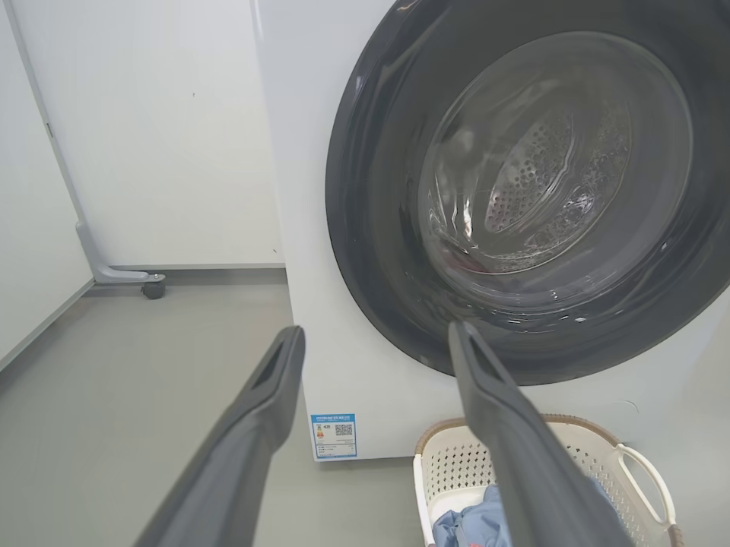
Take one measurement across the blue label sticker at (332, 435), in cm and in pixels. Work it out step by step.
Physical size ~ 6.3 cm
Edge pixels: (313, 437), (355, 434)
Size in pixels = sqrt((355 - 313)**2 + (437 - 434)**2) = 42 px
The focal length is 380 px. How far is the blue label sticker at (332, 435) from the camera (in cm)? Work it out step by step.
Depth = focal length * physical size / size in pixels = 380 * 6.3 / 42 = 57.0 cm
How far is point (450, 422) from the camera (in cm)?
52.8
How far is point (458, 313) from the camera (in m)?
0.44
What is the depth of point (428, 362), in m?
0.46
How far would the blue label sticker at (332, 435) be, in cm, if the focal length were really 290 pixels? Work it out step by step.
Depth = focal length * physical size / size in pixels = 290 * 6.3 / 42 = 43.5 cm
